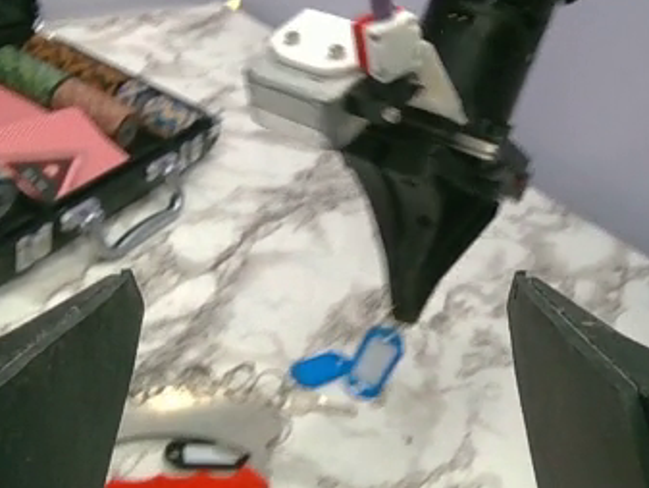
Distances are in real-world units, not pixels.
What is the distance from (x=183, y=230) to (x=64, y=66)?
207 mm

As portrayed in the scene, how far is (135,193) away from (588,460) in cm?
54.0

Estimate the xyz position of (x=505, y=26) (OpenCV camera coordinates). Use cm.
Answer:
(7.9, -9.5, 32.0)

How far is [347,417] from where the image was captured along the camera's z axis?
1.645 ft

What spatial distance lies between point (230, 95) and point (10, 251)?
14.87 inches

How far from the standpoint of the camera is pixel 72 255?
21.71 inches

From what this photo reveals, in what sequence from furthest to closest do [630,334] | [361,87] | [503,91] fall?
1. [630,334]
2. [503,91]
3. [361,87]

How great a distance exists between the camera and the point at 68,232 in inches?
21.14

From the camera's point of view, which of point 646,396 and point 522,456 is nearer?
point 646,396

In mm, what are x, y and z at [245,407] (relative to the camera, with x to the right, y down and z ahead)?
(-49, 101, 478)

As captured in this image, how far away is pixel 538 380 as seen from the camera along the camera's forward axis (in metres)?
0.129

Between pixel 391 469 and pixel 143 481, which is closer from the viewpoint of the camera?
pixel 143 481

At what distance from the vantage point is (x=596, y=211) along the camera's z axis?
854mm

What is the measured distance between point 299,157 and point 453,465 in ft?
1.188

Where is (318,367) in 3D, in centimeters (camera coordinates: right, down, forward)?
(-0.3, 8.4, 52.3)

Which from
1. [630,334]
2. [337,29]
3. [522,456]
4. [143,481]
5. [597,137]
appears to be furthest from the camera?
[597,137]

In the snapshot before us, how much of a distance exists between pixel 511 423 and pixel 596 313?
0.189m

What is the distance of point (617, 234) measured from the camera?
0.849 m

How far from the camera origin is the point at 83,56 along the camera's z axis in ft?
2.263

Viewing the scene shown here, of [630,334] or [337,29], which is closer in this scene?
[337,29]

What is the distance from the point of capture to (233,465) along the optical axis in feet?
1.455

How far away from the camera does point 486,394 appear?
21.79 inches

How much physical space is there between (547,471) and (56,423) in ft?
0.251
